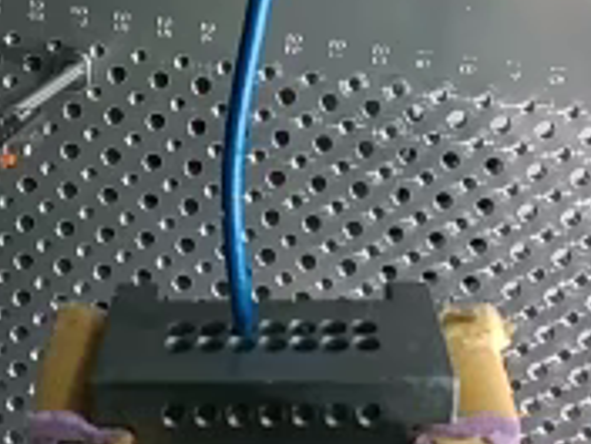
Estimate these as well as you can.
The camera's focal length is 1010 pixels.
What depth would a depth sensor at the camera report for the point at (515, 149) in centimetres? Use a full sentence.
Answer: The point at (515, 149) has a depth from the camera of 47.4 centimeters.
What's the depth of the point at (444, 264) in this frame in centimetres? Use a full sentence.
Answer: The point at (444, 264) appears at a camera distance of 49.0 centimeters.
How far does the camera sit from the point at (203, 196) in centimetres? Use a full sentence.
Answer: From the look of it, the point at (203, 196) is 48.4 centimeters from the camera.
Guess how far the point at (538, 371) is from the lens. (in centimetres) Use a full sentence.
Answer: Relative to the camera, the point at (538, 371) sits at a depth of 50.9 centimeters.
